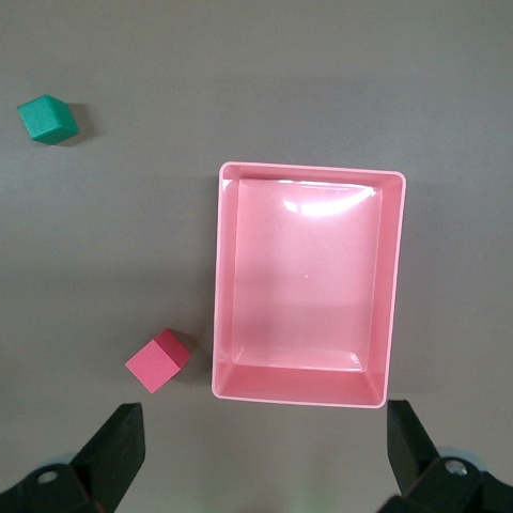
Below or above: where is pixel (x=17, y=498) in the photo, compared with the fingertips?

below

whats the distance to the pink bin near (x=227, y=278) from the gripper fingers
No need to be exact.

45 centimeters

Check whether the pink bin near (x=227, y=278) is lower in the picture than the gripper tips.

no

